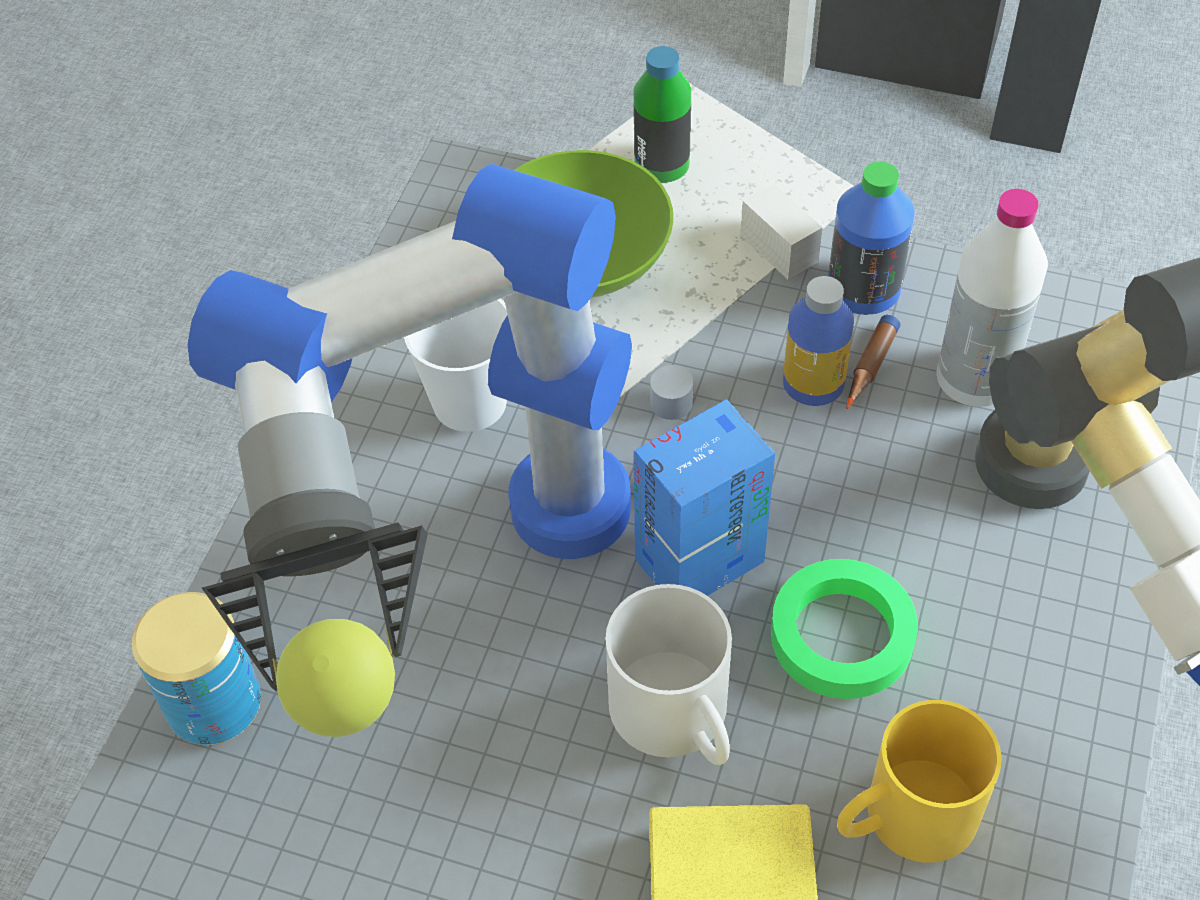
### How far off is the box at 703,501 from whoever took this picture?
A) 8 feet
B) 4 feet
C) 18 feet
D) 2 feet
B) 4 feet

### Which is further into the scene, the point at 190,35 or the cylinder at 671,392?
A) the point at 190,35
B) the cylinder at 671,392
A) the point at 190,35

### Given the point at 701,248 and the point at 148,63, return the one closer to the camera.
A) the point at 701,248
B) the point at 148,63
A) the point at 701,248

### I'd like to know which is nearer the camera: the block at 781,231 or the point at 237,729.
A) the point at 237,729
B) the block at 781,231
A) the point at 237,729

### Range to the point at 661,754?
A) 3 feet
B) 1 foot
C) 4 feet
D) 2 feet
C) 4 feet

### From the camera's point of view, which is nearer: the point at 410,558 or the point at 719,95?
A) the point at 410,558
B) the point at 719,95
A) the point at 410,558

